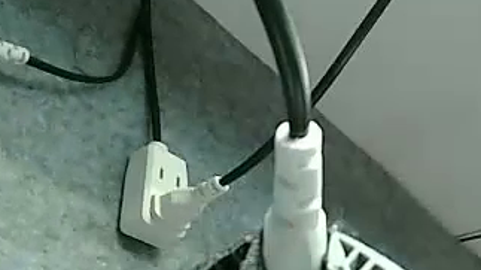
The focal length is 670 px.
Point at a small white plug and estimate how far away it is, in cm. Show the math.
Position in the image: (160, 205)
Edge pixels: (137, 238), (185, 162)
Span in the image = sqrt((185 - 137)**2 + (238 - 162)**2) = 90 px
Physical span ~ 4.8 cm
Distance from the camera = focal length * physical span / span in the image = 670 * 4.8 / 90 = 35.7 cm
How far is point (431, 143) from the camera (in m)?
0.597
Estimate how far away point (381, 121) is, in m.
0.575
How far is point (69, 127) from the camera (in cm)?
35.0
